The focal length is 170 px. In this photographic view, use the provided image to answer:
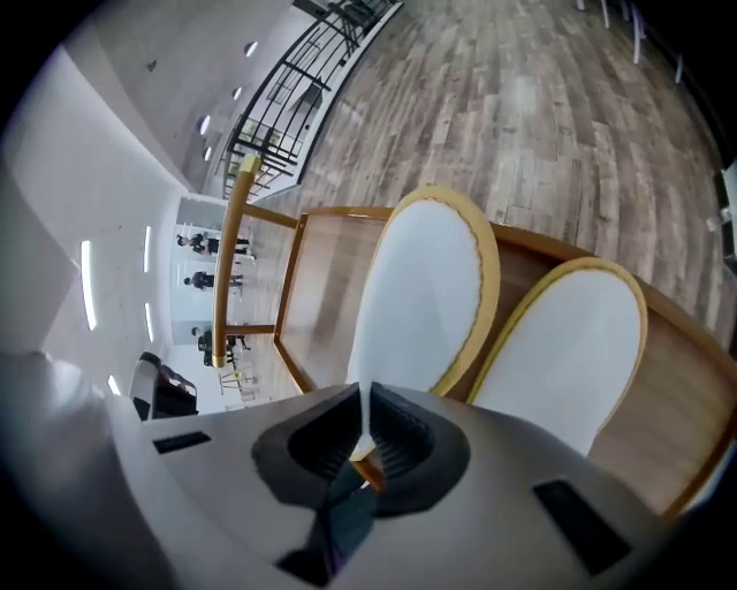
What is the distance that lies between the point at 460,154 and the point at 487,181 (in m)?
0.238

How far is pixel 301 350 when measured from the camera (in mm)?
293

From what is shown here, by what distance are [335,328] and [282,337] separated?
0.616 ft

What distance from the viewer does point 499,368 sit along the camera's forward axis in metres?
0.102

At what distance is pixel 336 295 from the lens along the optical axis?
0.774 feet

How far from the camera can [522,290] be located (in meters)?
0.096

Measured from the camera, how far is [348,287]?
22.1 centimetres

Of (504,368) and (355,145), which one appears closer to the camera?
(504,368)

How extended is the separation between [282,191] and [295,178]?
695 mm

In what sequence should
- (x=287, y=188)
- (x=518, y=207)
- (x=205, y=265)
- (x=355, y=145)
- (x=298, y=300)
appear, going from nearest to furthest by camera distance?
(x=298, y=300), (x=518, y=207), (x=355, y=145), (x=287, y=188), (x=205, y=265)

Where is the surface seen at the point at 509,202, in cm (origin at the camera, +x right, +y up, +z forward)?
(61.2, 42.0, 56.8)

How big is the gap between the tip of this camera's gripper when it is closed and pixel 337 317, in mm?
132

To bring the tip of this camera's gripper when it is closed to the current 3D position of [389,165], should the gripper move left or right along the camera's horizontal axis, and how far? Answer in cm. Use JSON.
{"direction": "right", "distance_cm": 16.2}

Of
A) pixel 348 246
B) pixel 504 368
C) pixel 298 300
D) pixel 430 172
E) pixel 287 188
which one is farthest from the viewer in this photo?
pixel 287 188

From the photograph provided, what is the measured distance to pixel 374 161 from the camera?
110.0cm

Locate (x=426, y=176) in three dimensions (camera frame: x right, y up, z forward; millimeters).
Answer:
(335, 692, 835)

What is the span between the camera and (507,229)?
0.097 metres

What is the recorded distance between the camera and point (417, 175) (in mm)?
873

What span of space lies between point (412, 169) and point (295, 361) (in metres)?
1.150

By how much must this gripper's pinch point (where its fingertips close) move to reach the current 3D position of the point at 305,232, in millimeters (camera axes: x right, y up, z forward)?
(-108, 180, 199)

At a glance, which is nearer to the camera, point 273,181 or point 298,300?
point 298,300

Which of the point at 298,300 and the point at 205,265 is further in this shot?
the point at 205,265

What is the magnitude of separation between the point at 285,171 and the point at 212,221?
9.674 ft

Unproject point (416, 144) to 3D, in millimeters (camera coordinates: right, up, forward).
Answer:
(312, 984, 869)

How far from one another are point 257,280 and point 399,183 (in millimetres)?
3060

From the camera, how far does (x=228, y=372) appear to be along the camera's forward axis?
3.935 metres
